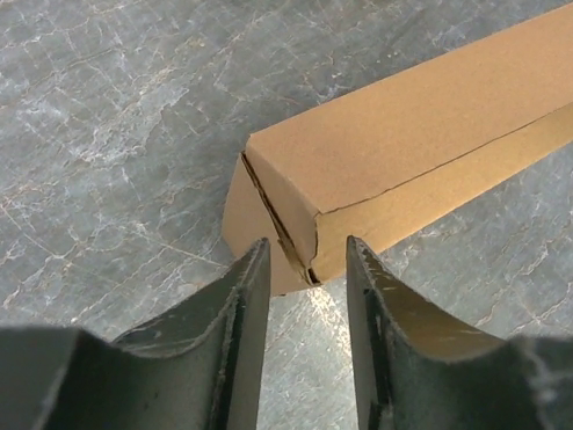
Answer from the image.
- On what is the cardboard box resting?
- The cardboard box is resting on a grey, marked surface.
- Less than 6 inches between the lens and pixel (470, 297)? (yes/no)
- no
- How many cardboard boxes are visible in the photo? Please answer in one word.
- One
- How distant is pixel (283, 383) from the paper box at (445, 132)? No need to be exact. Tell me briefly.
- I'd say 9 inches.
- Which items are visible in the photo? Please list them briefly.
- A cardboard box, black gripper fingers, a grey surface
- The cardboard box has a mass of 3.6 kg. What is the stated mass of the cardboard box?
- 3.6 kg
